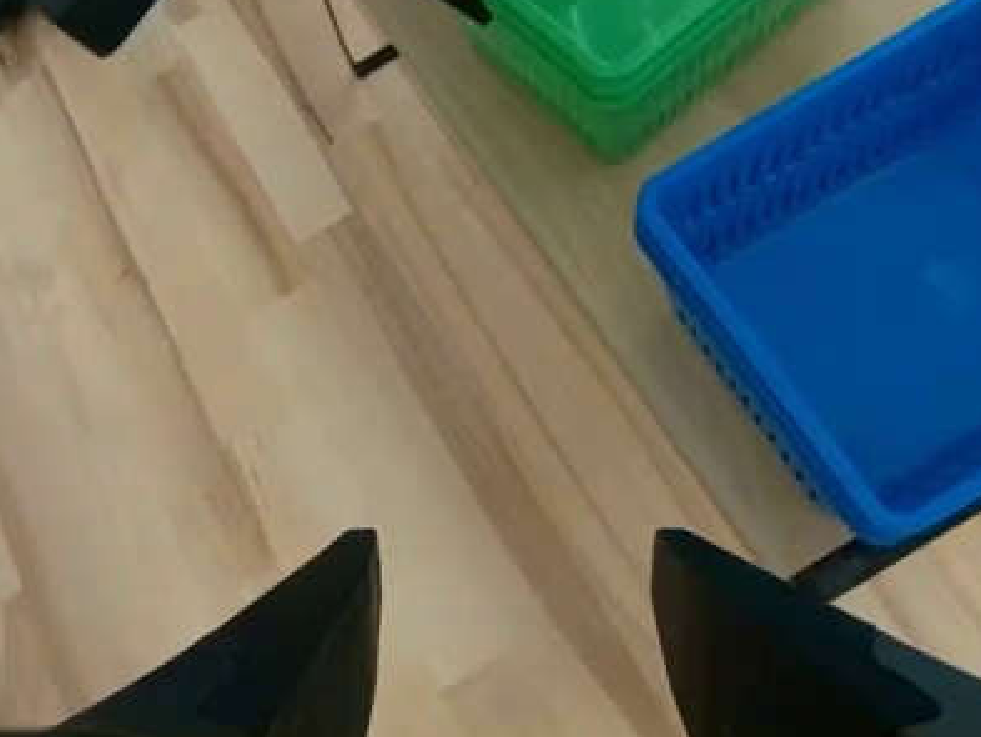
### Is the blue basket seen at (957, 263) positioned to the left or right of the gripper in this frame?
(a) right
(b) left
a

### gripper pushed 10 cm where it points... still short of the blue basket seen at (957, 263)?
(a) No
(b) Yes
b

